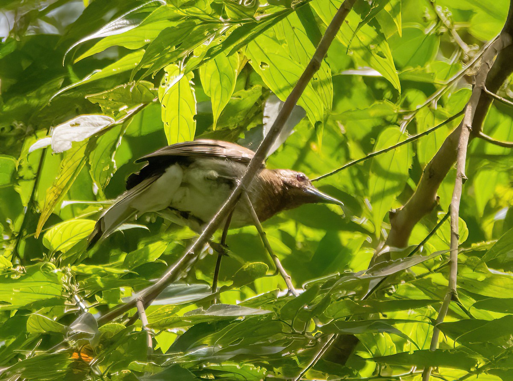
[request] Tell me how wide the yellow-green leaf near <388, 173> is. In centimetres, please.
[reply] About 2.8 centimetres, judging by the image.
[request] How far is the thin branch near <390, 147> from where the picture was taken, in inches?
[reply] About 22.0 inches from the camera.
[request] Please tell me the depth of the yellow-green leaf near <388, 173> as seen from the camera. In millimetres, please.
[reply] I'd say 593 millimetres.
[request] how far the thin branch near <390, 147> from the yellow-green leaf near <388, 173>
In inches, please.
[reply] I'd say 1.5 inches.
